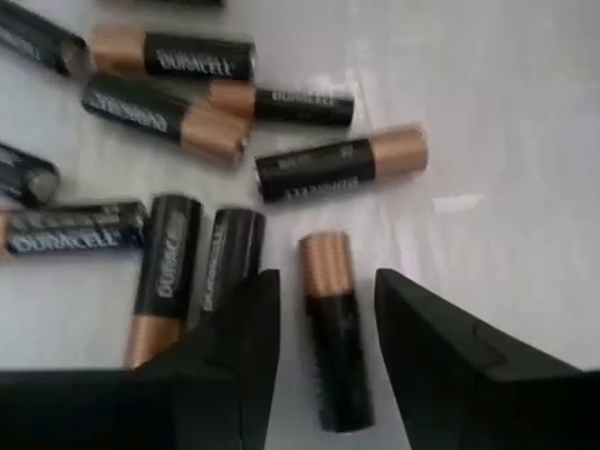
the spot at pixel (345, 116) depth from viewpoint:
0.121 m
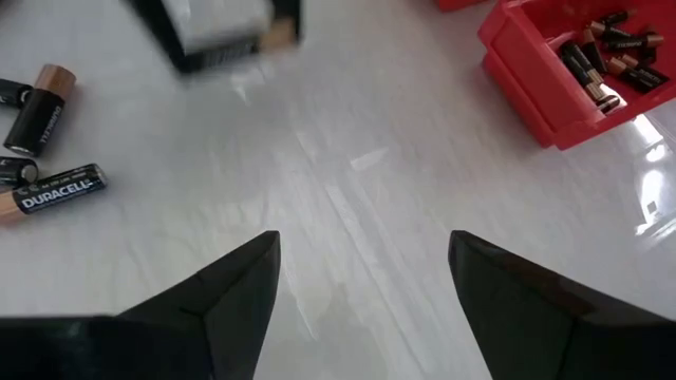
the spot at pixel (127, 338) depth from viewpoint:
0.038 m
